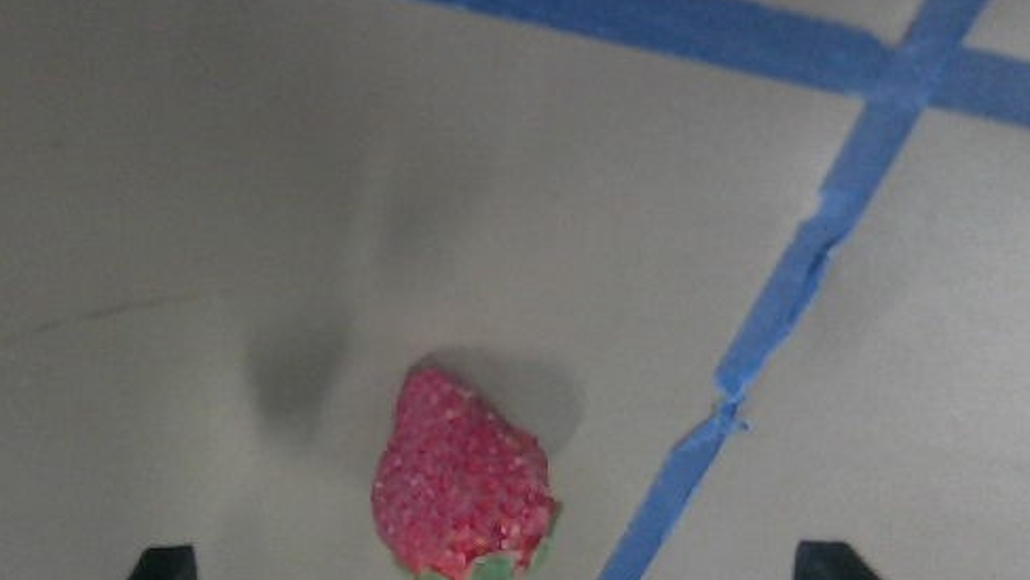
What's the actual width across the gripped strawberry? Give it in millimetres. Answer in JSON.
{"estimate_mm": 30}
